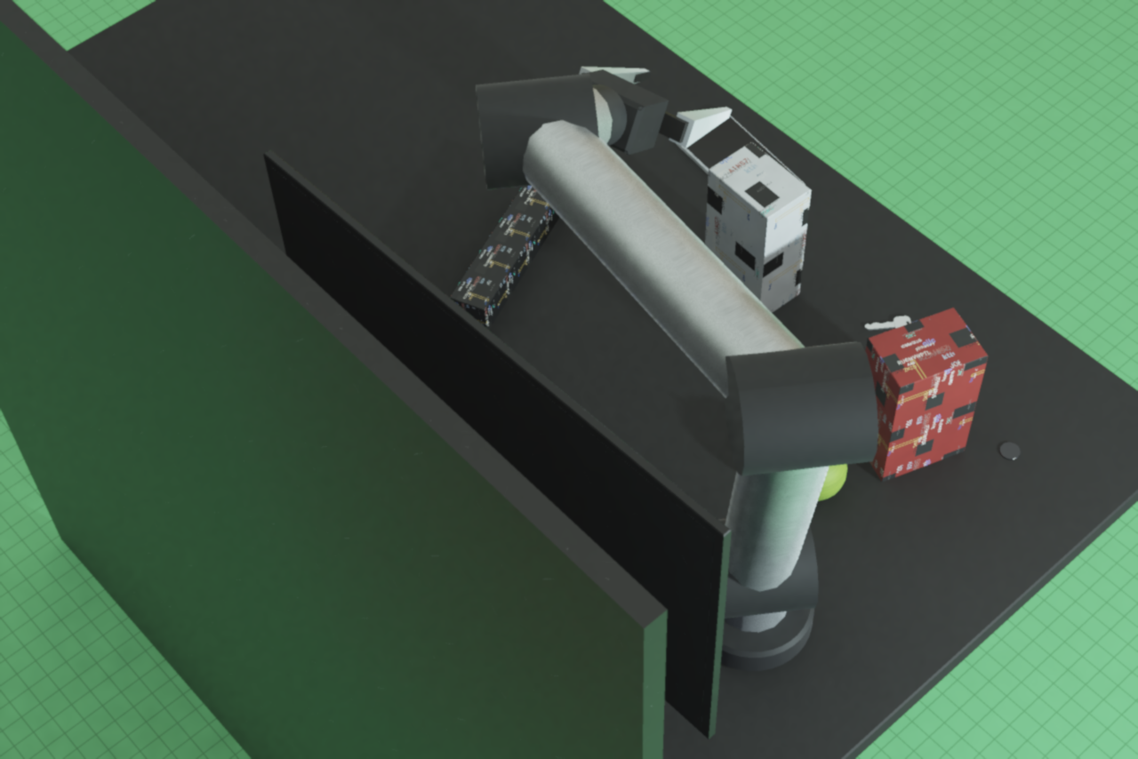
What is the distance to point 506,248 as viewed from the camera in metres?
2.077

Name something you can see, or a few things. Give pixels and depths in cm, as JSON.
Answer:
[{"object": "box", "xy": [758, 224], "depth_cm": 193.9}]

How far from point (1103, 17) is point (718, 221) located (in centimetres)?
191.2

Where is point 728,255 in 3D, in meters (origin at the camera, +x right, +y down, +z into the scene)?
(0.174, -0.135, 2.029)

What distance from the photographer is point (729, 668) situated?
1803 millimetres

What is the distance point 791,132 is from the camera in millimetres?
3457

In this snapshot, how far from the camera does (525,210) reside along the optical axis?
2110mm

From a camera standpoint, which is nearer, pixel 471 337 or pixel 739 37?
pixel 471 337

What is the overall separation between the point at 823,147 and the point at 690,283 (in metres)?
2.034

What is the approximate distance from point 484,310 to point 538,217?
14.5 cm

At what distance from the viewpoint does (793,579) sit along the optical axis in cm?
171.2

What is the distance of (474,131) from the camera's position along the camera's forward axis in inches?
88.24

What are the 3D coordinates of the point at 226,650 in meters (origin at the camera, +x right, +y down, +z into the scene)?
(-0.436, 0.344, 2.371)

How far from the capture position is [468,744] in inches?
65.85

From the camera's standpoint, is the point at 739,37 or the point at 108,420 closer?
the point at 108,420

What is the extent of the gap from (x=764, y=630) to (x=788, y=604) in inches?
2.72

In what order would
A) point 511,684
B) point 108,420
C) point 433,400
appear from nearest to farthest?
point 433,400, point 511,684, point 108,420

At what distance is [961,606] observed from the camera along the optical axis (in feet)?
6.026
